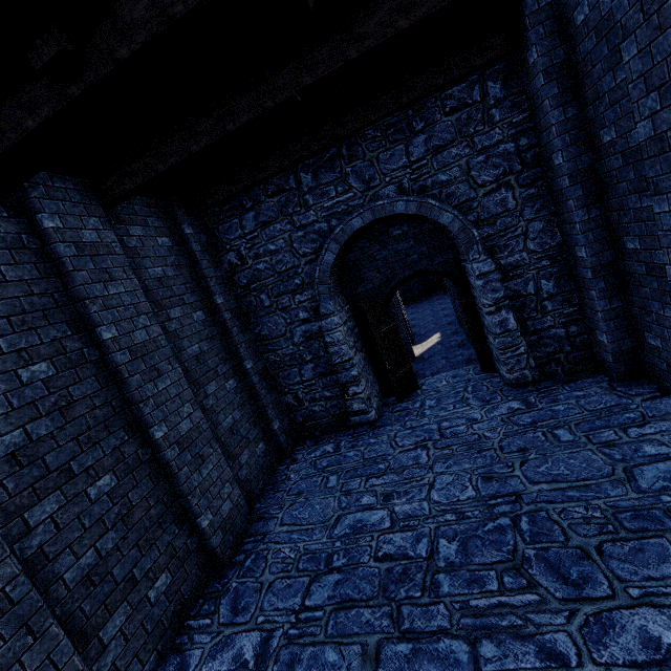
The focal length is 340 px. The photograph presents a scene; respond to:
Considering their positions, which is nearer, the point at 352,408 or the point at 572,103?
the point at 572,103

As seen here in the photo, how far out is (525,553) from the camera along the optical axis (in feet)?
11.7

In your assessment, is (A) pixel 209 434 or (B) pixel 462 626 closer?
(B) pixel 462 626

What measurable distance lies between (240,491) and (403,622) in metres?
3.62

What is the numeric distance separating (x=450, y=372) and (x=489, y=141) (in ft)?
17.2

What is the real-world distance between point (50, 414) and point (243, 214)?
4.92 meters

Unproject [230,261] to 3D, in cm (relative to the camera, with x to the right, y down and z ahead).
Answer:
(-231, -162, 737)

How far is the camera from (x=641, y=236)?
14.8 ft

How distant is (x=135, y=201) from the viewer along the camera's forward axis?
5910 millimetres

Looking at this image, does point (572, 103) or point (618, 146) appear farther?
point (572, 103)

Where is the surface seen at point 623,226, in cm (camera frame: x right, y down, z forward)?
(412, -155, 480)

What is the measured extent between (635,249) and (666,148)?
1970 millimetres

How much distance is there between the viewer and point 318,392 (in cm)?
775

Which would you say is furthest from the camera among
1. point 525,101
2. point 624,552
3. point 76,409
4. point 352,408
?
point 352,408

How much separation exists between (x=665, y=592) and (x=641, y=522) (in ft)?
2.44

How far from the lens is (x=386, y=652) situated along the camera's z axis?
318 cm

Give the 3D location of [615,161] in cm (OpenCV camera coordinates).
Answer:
(376, -233, 450)

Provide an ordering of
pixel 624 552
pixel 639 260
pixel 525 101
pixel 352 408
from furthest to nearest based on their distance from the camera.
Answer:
1. pixel 352 408
2. pixel 525 101
3. pixel 639 260
4. pixel 624 552

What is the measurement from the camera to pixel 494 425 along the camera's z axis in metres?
5.91

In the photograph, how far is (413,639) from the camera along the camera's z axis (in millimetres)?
3199

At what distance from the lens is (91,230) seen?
4.67 m

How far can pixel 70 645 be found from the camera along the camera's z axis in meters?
3.11

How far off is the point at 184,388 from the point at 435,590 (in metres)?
4.32
